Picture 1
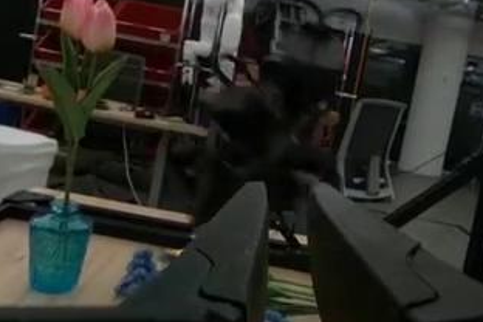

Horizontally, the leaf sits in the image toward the left.
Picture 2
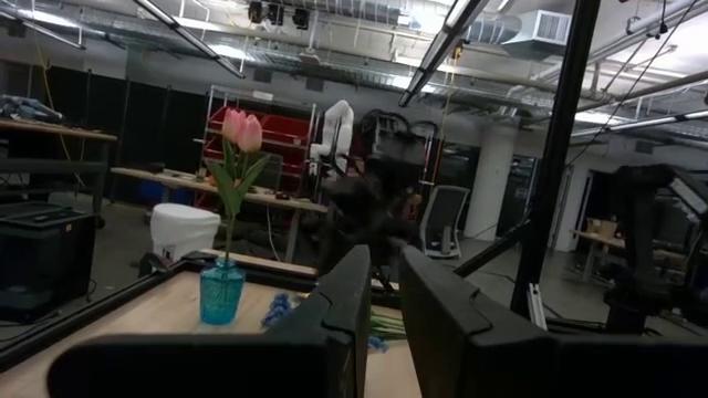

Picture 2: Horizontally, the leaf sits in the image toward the left.
